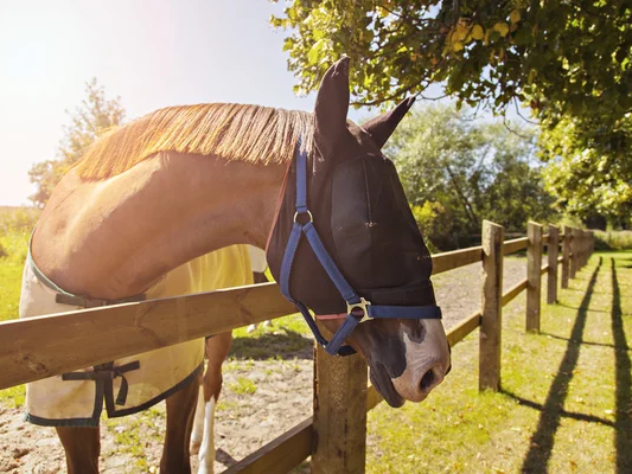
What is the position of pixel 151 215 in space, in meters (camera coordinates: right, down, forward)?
(-0.65, -0.09, 1.60)

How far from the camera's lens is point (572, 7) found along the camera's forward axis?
3080mm

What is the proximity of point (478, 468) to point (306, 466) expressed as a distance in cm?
130

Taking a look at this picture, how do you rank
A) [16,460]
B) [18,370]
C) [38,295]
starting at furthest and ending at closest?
[16,460]
[38,295]
[18,370]

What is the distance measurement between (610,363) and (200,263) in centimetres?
568

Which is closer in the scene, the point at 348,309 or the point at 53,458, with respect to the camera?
the point at 348,309

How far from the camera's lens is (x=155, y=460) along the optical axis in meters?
3.19

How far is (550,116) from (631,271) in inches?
604

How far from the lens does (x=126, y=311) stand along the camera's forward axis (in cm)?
115

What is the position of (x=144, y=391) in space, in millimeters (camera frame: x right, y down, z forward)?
(-789, 709, 1876)

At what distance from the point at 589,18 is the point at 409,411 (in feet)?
12.3

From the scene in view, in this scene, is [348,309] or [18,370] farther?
[348,309]

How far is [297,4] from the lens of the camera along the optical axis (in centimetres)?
348

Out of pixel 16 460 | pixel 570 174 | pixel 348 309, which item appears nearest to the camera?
pixel 348 309

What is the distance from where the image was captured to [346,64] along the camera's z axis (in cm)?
136

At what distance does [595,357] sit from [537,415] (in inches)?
96.5

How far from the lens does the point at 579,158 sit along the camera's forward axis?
36.9 ft

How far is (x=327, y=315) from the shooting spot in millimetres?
1407

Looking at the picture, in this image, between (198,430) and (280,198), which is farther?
(198,430)

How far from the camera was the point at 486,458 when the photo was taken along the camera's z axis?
3.28 m

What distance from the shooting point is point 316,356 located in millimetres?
1977

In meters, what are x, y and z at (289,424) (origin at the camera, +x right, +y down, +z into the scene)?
(-0.24, 1.73, 3.81)

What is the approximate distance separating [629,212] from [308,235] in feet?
73.6
